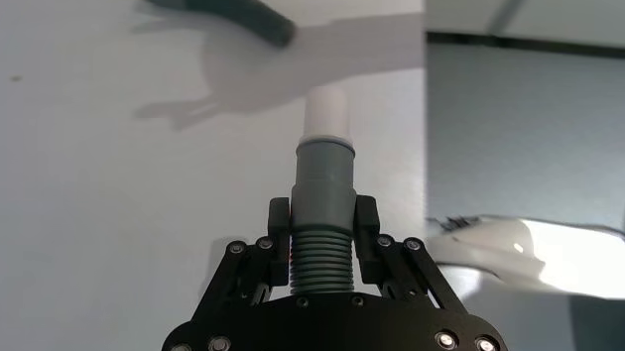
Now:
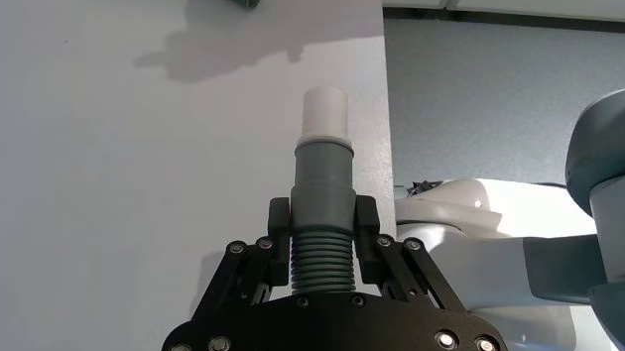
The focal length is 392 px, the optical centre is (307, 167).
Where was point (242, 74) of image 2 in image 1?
[267, 117]
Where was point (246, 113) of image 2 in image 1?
[268, 160]
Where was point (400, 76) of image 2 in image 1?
[441, 104]
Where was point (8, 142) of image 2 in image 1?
[21, 184]
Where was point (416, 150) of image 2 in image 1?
[454, 182]
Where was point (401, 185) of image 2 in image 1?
[434, 219]
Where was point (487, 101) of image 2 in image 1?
[534, 134]
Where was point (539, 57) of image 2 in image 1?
[594, 88]
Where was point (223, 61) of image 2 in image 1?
[249, 103]
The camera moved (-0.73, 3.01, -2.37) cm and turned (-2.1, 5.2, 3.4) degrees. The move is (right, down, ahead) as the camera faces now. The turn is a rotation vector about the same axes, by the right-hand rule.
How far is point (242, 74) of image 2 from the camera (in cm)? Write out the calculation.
In image 1: (267, 117)
Lens distortion: small
Without the rotation = (267, 117) rotated by (2.1, -5.2, -3.4) degrees = (227, 105)
Parallax in y = 105 - 74 = 31 px
Pixels from centre = 105 - 167 = -62 px
Depth = (focal length · move down - pixels from centre · move ahead) / parallax = (392 · 3.01 - (-62) · (-2.37)) / 31 = (1179.92 - 146.94) / 31 = 1032.98 / 31 = 33.3 cm
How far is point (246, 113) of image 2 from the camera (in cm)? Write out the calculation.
In image 1: (268, 160)
Lens distortion: small
Without the rotation = (268, 160) rotated by (2.1, -5.2, -3.4) degrees = (231, 149)
Parallax in y = 149 - 113 = 36 px
Pixels from centre = 149 - 167 = -18 px
Depth = (focal length · move down - pixels from centre · move ahead) / parallax = (392 · 3.01 - (-18) · (-2.37)) / 36 = (1179.92 - 42.66) / 36 = 1137.26 / 36 = 31.6 cm
